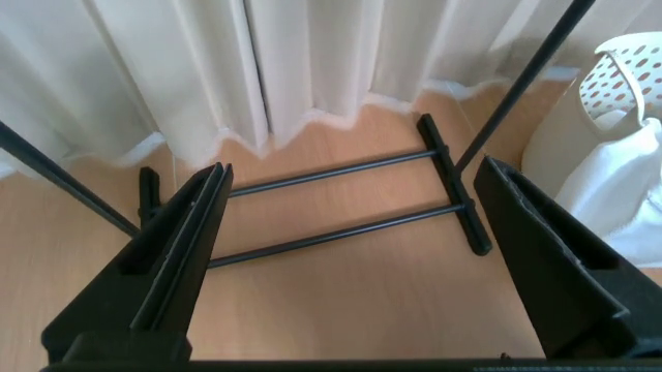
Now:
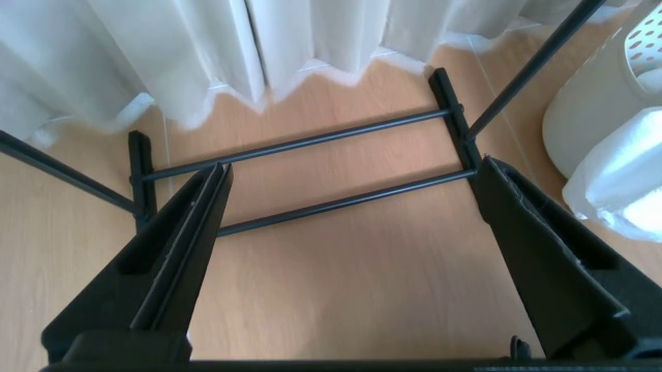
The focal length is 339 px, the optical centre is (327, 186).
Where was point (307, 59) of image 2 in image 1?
[307, 109]
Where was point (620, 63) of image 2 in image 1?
[577, 107]
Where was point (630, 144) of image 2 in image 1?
[593, 174]
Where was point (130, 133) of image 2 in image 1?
[142, 169]
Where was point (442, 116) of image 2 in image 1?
[430, 156]
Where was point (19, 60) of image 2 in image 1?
[52, 101]
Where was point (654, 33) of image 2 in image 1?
[607, 85]
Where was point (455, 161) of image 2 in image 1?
[444, 197]
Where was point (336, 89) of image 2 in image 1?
[333, 132]
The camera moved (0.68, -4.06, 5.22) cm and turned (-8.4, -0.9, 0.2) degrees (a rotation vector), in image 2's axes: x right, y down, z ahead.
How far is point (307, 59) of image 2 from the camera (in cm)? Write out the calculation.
Same point in image 1: (307, 109)
Lens distortion: small
With the camera's turn undone = (307, 109) rotated by (8.4, 0.9, -0.2) degrees = (311, 55)
Parallax in x = 311 - 307 = 4 px, too small to triangulate
Depth ≈ 82.9 cm
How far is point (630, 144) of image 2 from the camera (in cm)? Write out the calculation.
Same point in image 1: (593, 174)
Lens distortion: small
With the camera's turn undone = (593, 174) rotated by (8.4, 0.9, -0.2) degrees = (606, 122)
Parallax in x = 606 - 630 = -24 px
Pixels from centre = 606 - 327 = 279 px
Depth = (focal length × move right - pixels from centre × move ahead) / parallax = (339 × 0.68 - 279 × 5.22) / (-24) = (230.52 - 1456.38) / (-24) = -1225.86 / (-24) = 51.1 cm
